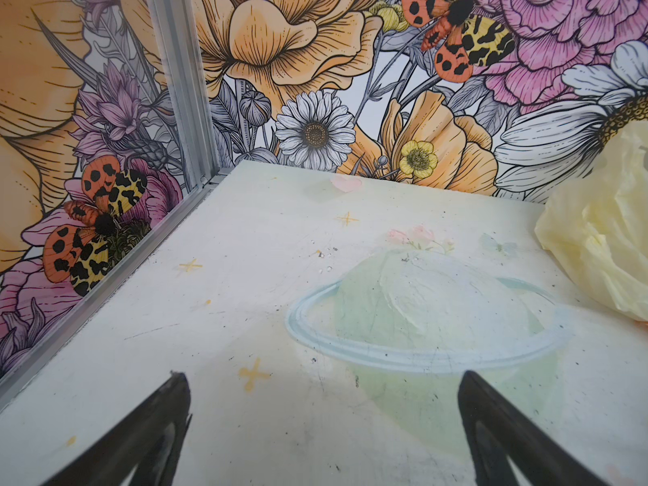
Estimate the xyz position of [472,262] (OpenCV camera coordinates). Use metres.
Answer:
(0.174, 0.021, 0.321)

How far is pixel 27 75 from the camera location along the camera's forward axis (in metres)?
0.22

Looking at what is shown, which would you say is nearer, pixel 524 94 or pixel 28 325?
pixel 28 325

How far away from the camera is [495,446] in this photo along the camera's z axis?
0.07m

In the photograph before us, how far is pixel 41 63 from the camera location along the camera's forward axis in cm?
23.1

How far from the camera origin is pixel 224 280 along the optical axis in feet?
0.91

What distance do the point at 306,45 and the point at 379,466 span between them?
0.43 meters

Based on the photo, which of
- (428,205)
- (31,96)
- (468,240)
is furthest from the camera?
(428,205)

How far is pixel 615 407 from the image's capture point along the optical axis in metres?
0.21

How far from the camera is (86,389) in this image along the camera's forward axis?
0.20m

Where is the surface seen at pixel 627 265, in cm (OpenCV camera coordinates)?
(28.1, 1.9, 25.1)

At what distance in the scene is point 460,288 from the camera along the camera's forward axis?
0.944ft

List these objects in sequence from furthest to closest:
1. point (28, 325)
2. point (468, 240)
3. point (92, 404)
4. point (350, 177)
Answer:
point (350, 177)
point (468, 240)
point (28, 325)
point (92, 404)

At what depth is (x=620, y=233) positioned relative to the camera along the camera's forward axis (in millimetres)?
264

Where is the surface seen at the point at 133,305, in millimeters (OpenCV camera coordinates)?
(-171, 52, 248)

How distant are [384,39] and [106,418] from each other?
1.476 ft

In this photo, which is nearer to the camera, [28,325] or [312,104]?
[28,325]

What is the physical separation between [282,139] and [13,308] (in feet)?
1.18

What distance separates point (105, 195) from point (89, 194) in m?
0.02

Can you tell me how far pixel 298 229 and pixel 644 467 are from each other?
1.083ft

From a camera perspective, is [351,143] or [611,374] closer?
[611,374]

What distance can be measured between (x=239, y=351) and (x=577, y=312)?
32.8 centimetres

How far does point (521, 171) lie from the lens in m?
0.41
